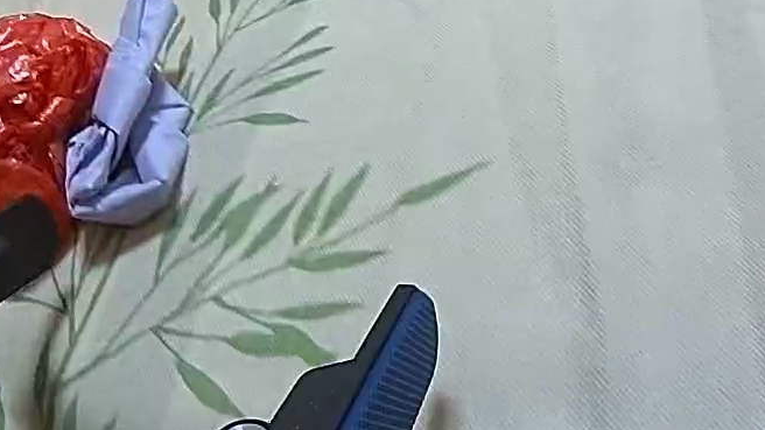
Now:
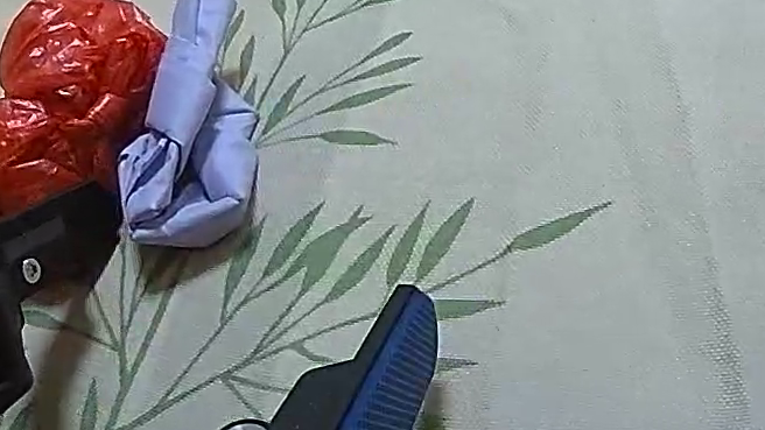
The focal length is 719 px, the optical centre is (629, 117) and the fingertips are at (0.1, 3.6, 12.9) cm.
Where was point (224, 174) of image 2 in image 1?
[154, 160]
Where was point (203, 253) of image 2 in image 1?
[138, 229]
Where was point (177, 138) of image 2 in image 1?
[115, 127]
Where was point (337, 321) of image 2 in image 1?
[251, 274]
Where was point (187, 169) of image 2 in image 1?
[123, 156]
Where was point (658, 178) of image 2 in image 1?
[536, 136]
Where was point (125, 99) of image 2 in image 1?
[72, 100]
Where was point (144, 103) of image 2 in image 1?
[89, 101]
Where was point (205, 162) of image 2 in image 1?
[140, 150]
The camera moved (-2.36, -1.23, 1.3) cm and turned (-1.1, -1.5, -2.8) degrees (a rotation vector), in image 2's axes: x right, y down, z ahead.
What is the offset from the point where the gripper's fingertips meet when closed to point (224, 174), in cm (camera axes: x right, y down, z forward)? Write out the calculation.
Match in image 1: (154, 160)
Lens distortion: too large to triangulate
Depth ≈ 14.4 cm
Right of the camera ≈ -9.2 cm
Down from the camera ≈ 1.3 cm
From the fingertips = (right, down, depth) − fingertips = (-9.2, 1.3, 14.4) − (0.1, 3.6, 12.9) = (-9.3, -2.3, 1.5) cm
Between the fingers? no
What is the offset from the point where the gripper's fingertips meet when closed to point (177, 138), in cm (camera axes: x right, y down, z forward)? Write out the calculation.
Match in image 1: (115, 127)
Lens distortion: too large to triangulate
Depth ≈ 13.8 cm
Right of the camera ≈ -10.1 cm
Down from the camera ≈ 0.5 cm
From the fingertips = (right, down, depth) − fingertips = (-10.1, 0.5, 13.8) − (0.1, 3.6, 12.9) = (-10.2, -3.1, 0.9) cm
Between the fingers? no
